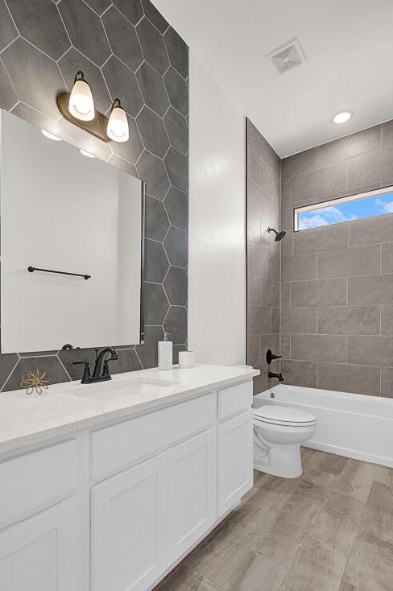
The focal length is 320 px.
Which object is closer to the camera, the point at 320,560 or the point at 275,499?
the point at 320,560

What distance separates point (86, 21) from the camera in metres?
1.63

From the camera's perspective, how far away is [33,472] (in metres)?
0.81

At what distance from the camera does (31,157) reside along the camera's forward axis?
4.48ft

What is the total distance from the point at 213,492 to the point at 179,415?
526 mm

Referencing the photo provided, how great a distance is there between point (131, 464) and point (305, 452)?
218cm

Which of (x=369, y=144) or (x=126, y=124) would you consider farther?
(x=369, y=144)

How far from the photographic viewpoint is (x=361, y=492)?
81.8 inches

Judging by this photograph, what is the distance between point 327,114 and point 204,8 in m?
1.52

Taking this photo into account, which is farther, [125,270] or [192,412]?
[125,270]

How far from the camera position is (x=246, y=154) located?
10.0 feet

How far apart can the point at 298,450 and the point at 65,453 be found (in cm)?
195

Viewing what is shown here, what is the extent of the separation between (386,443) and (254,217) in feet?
7.39

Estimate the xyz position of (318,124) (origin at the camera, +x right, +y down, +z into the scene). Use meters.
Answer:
(1.19, -1.67, 3.15)

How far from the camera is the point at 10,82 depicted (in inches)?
51.3

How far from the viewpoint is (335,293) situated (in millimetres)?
3294

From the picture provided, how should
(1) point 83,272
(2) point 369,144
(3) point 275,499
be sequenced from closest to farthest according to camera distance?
(1) point 83,272
(3) point 275,499
(2) point 369,144

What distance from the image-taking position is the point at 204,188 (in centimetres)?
247

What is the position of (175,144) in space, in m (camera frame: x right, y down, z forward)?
(-0.14, -1.02, 2.18)

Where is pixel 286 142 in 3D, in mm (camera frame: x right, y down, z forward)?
(968, -1650, 3471)

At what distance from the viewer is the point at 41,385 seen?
1296 millimetres

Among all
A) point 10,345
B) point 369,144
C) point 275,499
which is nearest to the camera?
point 10,345

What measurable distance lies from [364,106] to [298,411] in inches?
107
